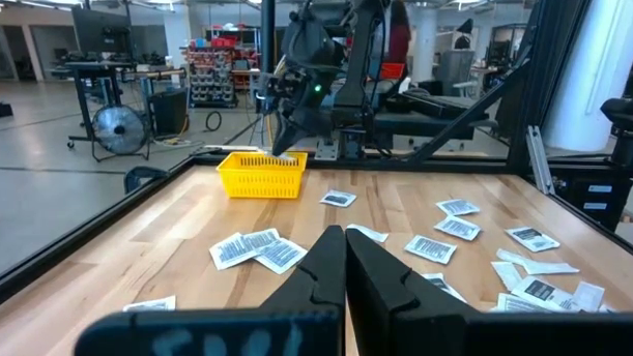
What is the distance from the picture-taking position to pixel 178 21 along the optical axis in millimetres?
3734

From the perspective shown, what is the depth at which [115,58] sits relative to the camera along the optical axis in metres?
2.84

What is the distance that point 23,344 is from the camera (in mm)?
293

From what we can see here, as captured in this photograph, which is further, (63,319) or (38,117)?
(38,117)

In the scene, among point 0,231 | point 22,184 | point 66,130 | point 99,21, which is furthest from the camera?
point 66,130

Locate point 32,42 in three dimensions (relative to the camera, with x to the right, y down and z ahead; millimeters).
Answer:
(-3271, -1557, 3852)

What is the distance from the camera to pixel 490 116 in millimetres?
814

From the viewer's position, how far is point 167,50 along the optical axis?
3831 mm

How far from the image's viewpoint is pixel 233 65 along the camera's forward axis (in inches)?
153.17

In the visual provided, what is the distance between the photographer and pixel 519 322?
0.115 feet

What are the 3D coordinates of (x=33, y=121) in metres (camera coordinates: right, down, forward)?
(-3.091, -0.616, 3.637)

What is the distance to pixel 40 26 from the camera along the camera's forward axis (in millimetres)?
3818

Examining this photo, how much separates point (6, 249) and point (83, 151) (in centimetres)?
142.2

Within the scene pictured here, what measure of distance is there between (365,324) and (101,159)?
3.15 metres

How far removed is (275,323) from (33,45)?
17.288ft

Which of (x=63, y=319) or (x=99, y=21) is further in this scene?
(x=99, y=21)

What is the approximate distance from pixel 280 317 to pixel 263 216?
1.582 feet
